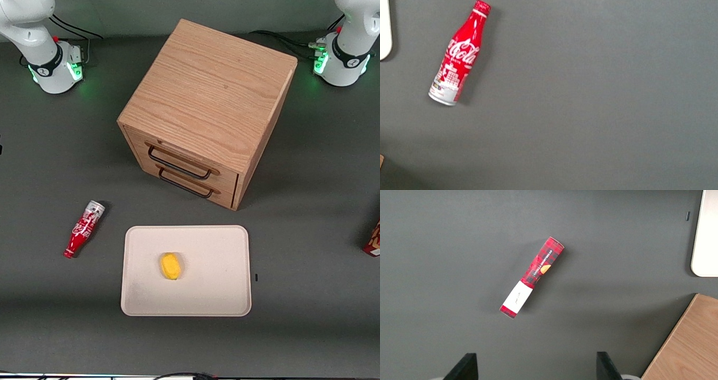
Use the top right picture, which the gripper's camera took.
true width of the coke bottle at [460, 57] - 50 millimeters
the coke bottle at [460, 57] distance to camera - 478 millimeters
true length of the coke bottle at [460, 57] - 187 millimeters
